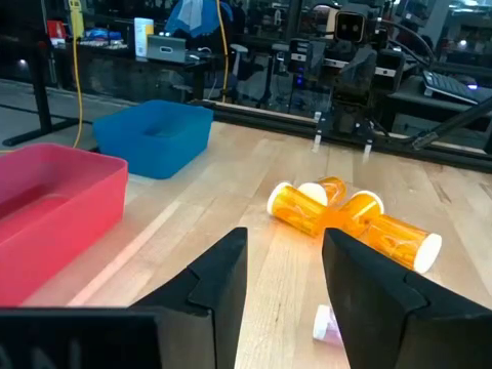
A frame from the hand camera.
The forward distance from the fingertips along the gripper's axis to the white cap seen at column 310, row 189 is 29.7 centimeters.
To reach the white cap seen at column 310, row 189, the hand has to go right.
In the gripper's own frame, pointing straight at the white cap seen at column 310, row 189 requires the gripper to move down.
